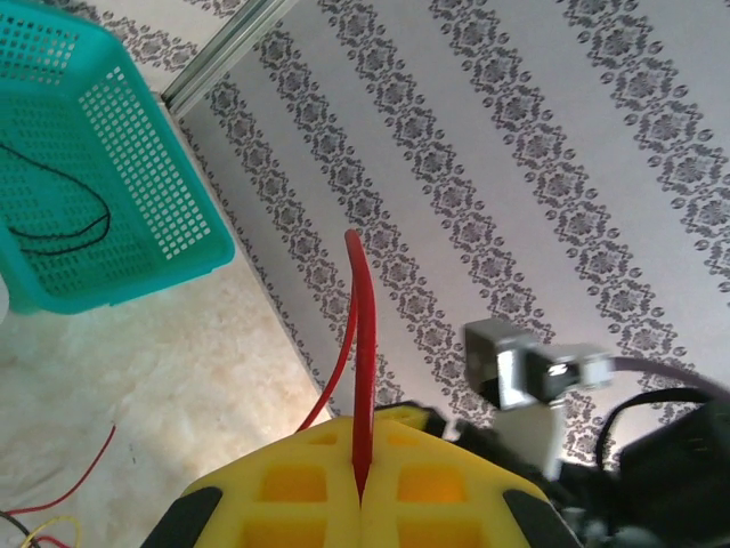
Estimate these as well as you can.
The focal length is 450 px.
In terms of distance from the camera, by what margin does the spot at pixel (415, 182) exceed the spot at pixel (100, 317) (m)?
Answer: 0.177 m
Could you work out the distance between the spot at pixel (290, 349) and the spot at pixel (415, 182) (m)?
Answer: 0.340 m
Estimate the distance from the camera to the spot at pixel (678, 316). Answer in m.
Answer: 0.577 m
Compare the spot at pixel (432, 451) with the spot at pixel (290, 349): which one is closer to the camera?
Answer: the spot at pixel (432, 451)
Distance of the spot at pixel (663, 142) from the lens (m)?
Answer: 0.544 m
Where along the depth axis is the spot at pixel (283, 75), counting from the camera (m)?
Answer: 0.742 m
